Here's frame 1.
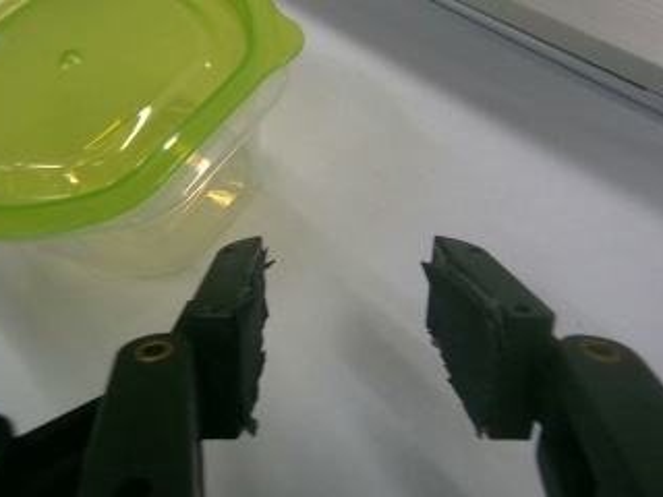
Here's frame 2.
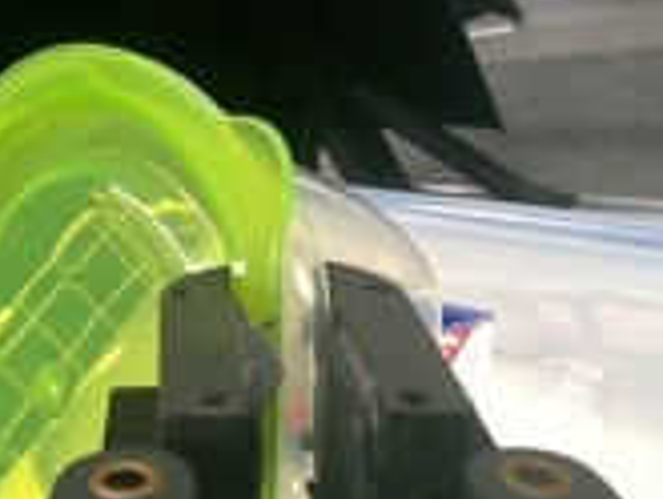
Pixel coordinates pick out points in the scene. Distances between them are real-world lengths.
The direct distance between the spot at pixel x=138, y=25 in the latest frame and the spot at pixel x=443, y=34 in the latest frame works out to 52.8 centimetres.
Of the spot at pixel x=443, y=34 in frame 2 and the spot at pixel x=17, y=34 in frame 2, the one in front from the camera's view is the spot at pixel x=17, y=34 in frame 2.
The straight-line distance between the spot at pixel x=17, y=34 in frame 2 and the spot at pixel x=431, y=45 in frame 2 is 72.1 centimetres.
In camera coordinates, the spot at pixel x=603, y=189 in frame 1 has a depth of 15.6 centimetres.
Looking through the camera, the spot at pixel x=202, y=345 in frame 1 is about 7.1 centimetres away.
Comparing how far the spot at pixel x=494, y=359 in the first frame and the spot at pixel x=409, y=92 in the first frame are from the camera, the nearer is the spot at pixel x=494, y=359 in the first frame.
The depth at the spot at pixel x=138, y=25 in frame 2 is 143.0 centimetres.
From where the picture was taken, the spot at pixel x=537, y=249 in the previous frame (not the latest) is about 14.7 centimetres away.
